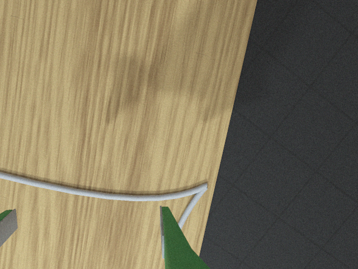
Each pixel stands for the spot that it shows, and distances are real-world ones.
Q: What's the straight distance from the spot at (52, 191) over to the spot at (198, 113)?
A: I'd say 6.2 in.
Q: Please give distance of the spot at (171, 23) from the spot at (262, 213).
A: I'd say 8.0 in.
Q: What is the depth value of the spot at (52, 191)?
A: The depth is 10.8 in.
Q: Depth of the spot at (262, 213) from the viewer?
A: Estimated at 11.8 in.
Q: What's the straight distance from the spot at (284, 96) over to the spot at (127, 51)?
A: Roughly 6.0 in.
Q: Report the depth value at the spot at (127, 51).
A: Maybe 10.2 in.
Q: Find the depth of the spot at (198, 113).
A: It's about 10.9 in away.
